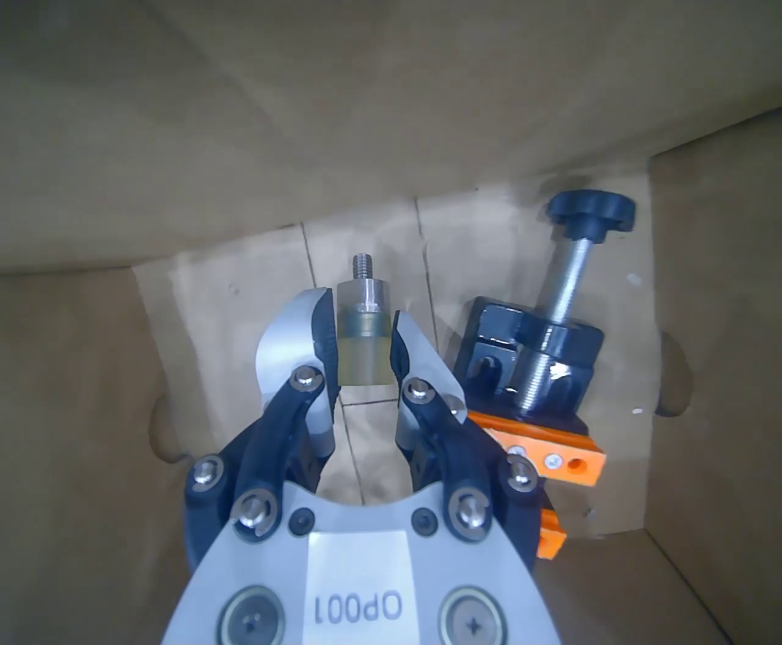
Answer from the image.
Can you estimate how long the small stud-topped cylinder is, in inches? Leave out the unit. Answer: 2
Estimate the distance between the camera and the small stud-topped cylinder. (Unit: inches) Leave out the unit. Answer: 5
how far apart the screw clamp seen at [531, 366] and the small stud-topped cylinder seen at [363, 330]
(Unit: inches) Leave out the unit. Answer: 3
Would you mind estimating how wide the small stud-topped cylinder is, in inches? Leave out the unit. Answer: 1
